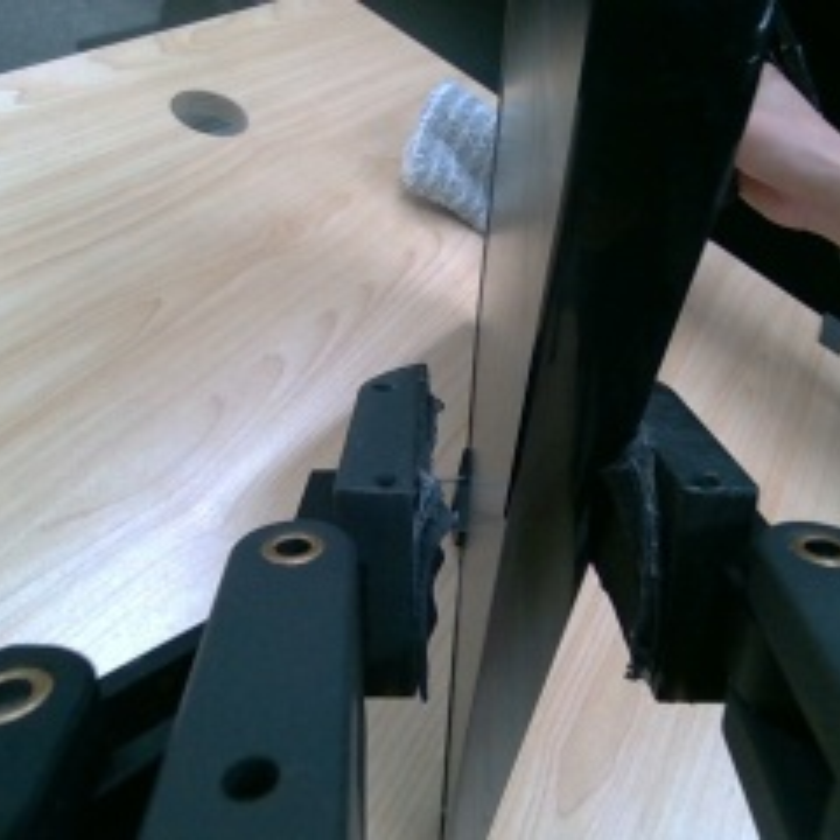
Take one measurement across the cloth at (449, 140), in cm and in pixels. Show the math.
True span ≈ 7.7 cm
Opposite edges: (444, 205), (454, 86)
Apparent span = √((454 - 444)² + (205 - 86)²) = 119 px
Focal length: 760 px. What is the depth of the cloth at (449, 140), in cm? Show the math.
Depth = focal length · true span / apparent span = 760 · 7.7 / 119 = 49.2 cm
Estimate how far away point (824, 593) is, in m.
0.07
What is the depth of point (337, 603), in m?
0.07
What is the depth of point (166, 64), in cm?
50.7
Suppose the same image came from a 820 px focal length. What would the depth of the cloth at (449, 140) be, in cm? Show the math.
Depth = focal length · true span / apparent span = 820 · 7.7 / 119 = 53.1 cm
